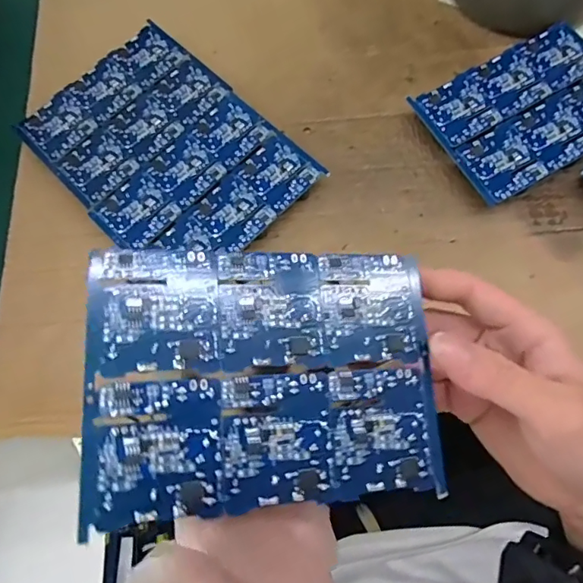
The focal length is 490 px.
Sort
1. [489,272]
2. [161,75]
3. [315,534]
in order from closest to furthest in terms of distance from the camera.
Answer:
[315,534], [489,272], [161,75]

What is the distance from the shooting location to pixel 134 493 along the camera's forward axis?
0.166 metres

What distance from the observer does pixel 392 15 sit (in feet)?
1.278

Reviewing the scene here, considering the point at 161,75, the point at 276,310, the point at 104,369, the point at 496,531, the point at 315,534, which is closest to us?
the point at 104,369

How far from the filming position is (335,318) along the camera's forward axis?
20.0 centimetres

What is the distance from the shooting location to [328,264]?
0.671ft

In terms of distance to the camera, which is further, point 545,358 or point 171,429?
point 545,358

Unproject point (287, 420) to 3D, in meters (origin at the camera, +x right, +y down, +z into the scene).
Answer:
(-0.002, 0.048, 0.185)

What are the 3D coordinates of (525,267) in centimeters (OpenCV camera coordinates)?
(15.4, -1.6, 32.1)

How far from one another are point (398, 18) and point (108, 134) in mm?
247

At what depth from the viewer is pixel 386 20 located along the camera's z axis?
0.387 meters

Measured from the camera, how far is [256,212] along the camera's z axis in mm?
324

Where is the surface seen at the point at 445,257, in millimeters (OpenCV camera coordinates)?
(103, -23, 327)

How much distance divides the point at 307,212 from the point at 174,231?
3.60 inches

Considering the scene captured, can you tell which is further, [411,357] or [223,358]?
[411,357]

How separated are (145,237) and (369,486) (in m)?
0.215

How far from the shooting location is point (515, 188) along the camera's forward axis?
31.7 cm

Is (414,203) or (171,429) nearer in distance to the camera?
(171,429)

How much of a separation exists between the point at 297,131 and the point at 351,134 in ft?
0.133

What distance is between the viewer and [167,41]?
14.60 inches

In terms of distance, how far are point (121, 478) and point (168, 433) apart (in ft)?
0.067

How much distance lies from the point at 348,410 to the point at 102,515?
3.66 inches

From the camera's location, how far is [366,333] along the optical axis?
0.202m
